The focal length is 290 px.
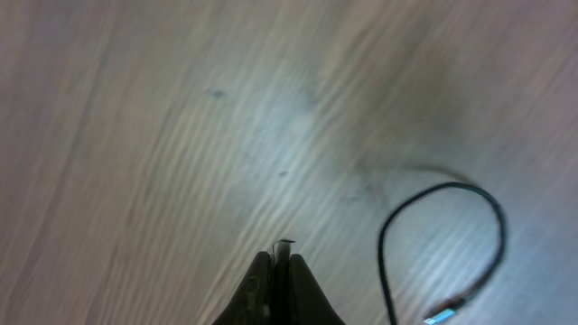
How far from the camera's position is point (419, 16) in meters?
0.242

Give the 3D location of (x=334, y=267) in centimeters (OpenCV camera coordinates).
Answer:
(4.8, 10.7, 29.3)

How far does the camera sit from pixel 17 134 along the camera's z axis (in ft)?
1.050

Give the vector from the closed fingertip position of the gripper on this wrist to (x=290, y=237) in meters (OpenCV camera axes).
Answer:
(0.004, 0.042, 0.199)

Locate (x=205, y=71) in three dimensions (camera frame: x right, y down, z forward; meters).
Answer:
(-0.077, -0.085, 0.277)

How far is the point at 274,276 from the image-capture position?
0.252 ft

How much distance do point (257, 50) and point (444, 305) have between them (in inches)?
11.91

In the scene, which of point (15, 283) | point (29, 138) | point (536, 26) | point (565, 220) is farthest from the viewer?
point (15, 283)

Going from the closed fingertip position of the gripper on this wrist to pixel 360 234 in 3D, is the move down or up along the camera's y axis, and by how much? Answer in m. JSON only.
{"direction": "down", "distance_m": 0.036}

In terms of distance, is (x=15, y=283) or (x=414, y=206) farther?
(x=15, y=283)

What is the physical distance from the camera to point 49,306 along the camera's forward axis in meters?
0.357

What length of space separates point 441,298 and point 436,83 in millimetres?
204

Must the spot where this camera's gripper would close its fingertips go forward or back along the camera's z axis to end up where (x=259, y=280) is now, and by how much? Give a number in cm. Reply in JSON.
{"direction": "back", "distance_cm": 2.2}

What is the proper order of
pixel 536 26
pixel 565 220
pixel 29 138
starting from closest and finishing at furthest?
pixel 536 26, pixel 565 220, pixel 29 138

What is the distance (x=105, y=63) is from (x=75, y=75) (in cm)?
3.7

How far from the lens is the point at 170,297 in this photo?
32.9 cm

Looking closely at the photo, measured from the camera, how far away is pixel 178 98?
286mm

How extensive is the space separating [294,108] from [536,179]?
8.63 inches

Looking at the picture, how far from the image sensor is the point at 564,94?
0.775ft

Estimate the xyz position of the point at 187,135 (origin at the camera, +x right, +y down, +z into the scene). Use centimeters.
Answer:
(-9.8, -2.5, 29.1)

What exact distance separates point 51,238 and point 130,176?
0.443 feet

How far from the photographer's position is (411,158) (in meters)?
0.263

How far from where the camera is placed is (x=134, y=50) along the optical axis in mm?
284

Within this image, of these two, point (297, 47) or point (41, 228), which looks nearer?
point (297, 47)

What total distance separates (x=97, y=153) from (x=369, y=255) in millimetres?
302

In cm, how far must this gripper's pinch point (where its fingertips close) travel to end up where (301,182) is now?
18.9

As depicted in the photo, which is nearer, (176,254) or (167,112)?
(167,112)
